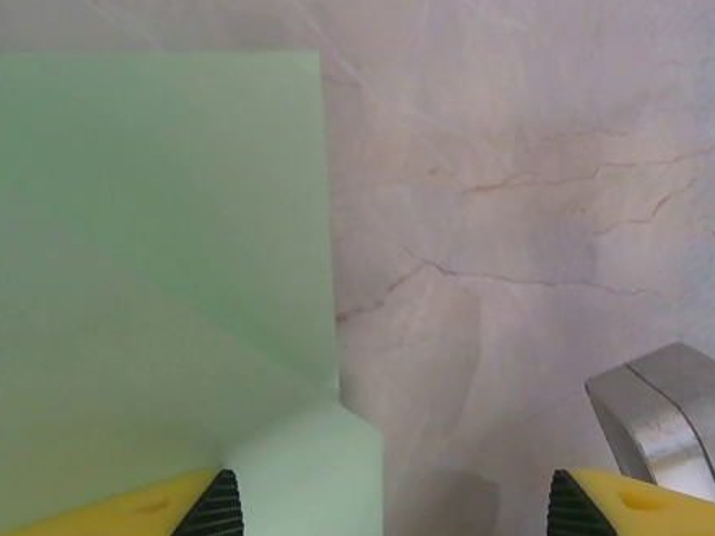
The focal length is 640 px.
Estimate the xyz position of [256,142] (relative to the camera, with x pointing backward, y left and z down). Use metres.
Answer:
(-0.096, 0.015, -0.019)

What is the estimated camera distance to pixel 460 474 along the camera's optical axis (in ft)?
0.468

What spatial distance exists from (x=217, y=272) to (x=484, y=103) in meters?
0.064

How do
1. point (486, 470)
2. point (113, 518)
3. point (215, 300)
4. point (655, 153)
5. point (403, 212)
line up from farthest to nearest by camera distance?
point (655, 153) > point (486, 470) > point (403, 212) > point (215, 300) > point (113, 518)

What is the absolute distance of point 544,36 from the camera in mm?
134

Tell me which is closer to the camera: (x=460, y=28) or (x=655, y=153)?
(x=460, y=28)

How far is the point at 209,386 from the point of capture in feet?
0.320

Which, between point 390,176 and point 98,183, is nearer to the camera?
point 98,183

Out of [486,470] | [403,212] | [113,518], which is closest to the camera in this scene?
[113,518]

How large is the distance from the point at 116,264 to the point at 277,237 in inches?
0.99

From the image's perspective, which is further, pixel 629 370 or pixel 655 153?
pixel 655 153

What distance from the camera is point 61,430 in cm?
8.5

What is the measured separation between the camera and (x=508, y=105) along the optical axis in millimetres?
130

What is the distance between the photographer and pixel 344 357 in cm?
11.5

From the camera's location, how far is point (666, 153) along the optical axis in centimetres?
17.7

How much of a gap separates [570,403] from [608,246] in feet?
0.140

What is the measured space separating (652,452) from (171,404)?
74 mm

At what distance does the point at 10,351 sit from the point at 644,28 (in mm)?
156

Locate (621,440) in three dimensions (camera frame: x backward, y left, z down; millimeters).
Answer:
(-113, -47, 31)

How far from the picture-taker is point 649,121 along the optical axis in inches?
6.58

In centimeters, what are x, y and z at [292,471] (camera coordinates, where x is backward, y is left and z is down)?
(-11.1, 1.1, 3.5)

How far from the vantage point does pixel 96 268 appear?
84mm

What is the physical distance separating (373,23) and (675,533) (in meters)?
0.085
